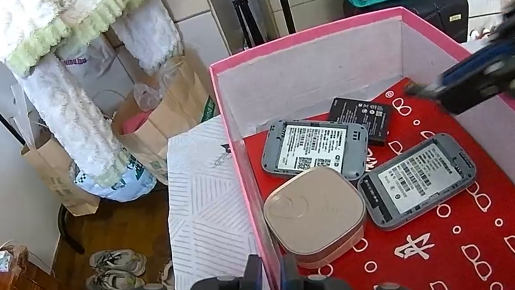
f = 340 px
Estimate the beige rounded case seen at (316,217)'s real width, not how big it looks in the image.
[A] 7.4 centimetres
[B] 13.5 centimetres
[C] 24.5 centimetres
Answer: A
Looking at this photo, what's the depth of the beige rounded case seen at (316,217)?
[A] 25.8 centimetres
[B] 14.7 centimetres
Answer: A
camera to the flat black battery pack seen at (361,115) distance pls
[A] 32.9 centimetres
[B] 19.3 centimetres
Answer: A
